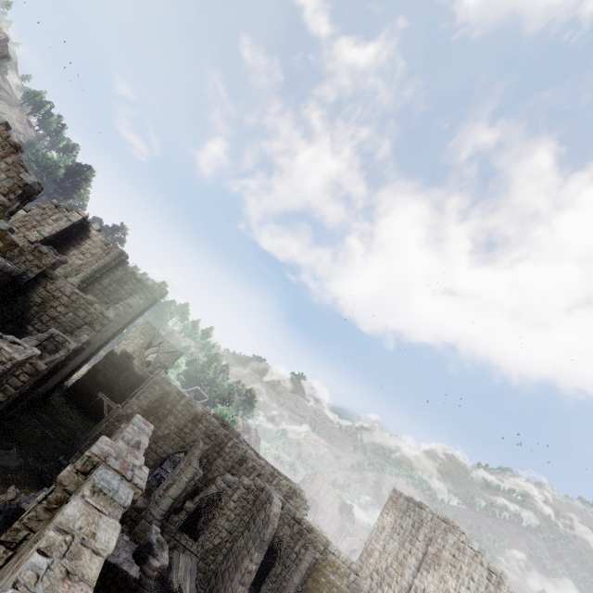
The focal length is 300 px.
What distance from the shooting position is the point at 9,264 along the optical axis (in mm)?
15406

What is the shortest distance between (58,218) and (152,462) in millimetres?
22345

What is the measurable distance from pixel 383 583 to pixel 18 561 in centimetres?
2507

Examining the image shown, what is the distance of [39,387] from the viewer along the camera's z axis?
55.3ft

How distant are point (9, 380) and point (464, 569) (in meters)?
25.6

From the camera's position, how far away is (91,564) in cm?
328

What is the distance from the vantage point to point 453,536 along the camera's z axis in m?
18.7

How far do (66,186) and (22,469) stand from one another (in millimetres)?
54761

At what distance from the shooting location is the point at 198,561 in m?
17.8

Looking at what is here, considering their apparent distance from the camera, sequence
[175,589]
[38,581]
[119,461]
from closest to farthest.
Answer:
1. [38,581]
2. [119,461]
3. [175,589]

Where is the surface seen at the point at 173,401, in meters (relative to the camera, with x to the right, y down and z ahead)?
(-9.19, 7.88, 22.20)

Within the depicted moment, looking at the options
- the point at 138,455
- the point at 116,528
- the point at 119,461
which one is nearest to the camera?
the point at 116,528

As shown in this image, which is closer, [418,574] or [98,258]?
[418,574]

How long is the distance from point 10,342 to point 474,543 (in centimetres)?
2547

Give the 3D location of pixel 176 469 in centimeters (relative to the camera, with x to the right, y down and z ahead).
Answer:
(-753, 1085, 1861)

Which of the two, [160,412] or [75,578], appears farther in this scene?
[160,412]

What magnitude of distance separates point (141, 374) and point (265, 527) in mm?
23191

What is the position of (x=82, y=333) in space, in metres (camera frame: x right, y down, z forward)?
(-12.87, 2.20, 17.80)

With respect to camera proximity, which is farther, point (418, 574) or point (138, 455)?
point (418, 574)

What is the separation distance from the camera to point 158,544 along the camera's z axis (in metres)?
13.9

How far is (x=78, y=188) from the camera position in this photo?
187 feet

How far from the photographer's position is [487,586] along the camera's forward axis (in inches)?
631

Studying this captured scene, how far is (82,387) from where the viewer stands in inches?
1228
